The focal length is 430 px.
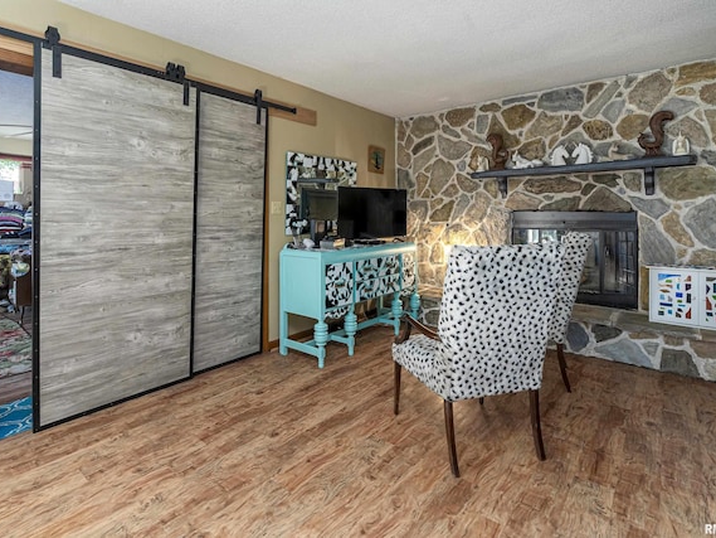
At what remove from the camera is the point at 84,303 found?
8.15ft

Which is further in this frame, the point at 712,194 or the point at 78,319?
the point at 712,194

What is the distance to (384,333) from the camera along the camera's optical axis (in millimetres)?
4418

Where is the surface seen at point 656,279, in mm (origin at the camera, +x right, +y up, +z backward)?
(2377, -80, -3516)

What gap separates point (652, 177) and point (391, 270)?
7.48 ft

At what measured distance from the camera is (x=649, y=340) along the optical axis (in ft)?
11.4

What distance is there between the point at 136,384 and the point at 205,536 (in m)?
1.48

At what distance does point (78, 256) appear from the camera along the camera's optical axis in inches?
96.0

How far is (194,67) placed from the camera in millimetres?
3010

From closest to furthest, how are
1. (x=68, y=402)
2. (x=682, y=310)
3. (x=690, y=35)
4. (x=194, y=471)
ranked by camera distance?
(x=194, y=471) < (x=68, y=402) < (x=690, y=35) < (x=682, y=310)

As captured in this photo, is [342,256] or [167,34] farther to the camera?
[342,256]

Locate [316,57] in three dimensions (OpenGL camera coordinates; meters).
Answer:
(-0.31, 1.57, -3.18)

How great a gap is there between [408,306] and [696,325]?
248cm

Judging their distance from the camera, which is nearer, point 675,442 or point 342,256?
point 675,442

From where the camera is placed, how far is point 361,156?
4637mm

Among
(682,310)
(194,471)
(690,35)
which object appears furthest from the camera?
(682,310)

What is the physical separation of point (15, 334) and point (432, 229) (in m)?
4.45

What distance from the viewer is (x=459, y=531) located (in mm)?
1671

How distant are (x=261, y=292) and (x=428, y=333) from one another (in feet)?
5.89

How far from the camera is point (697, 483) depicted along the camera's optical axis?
198cm

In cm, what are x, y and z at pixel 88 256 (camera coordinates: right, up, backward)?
(-159, 7, -248)

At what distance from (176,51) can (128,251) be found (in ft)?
4.64

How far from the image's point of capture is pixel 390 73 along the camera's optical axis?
355 centimetres
